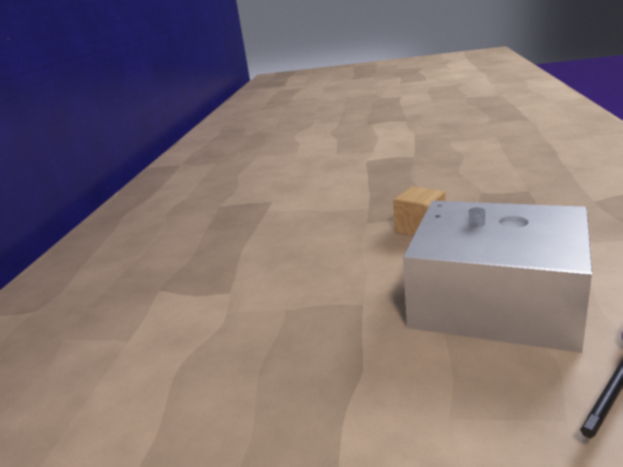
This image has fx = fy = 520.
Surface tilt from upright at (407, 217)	0°
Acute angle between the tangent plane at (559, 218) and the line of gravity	90°
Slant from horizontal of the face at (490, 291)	90°
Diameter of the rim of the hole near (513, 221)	0.7 inches
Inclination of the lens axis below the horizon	26°
